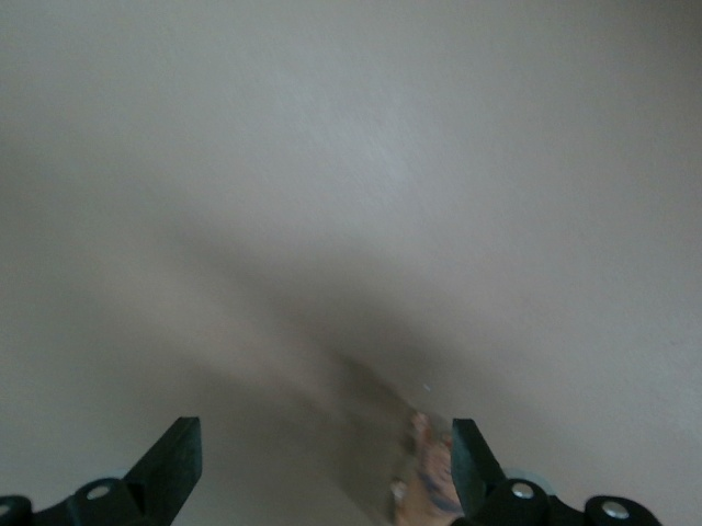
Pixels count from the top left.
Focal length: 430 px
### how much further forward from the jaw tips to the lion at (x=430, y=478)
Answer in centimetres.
About 7.6 cm, forward only.

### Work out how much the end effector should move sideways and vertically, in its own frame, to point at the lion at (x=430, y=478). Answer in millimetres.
Go 54 mm right and 67 mm down.

